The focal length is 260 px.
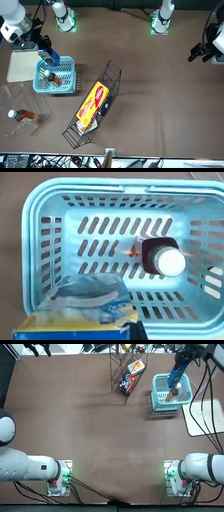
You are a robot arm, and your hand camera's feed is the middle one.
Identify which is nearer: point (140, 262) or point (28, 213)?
point (28, 213)

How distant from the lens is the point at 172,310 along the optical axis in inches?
17.72

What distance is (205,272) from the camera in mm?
464

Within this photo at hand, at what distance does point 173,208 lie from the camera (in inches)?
20.50

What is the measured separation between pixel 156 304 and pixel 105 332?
14.69 inches

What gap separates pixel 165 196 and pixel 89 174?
0.199 m

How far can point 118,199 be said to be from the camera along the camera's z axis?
0.429 meters

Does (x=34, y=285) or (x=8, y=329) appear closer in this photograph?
(x=34, y=285)

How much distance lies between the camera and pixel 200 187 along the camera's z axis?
1.188 ft

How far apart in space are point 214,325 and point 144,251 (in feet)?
0.506

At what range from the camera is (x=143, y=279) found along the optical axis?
55.5 centimetres

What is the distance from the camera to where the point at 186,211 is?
1.722 feet

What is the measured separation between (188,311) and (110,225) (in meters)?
0.225

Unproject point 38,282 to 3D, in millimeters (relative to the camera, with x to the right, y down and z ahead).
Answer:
(-112, 40, 388)

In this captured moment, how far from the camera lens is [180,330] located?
391mm

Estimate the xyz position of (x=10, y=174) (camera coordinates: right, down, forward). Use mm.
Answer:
(-210, -168, 520)

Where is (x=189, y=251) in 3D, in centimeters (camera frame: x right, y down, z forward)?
(15.7, -0.9, 53.2)

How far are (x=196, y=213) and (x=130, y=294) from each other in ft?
0.659

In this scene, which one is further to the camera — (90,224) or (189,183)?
(90,224)

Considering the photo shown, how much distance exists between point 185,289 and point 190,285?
0.015 metres

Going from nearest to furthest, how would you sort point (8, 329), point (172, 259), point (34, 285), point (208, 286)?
point (172, 259) → point (34, 285) → point (208, 286) → point (8, 329)

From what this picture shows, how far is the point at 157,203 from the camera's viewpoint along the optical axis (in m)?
0.456

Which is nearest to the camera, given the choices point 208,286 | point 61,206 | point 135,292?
point 61,206
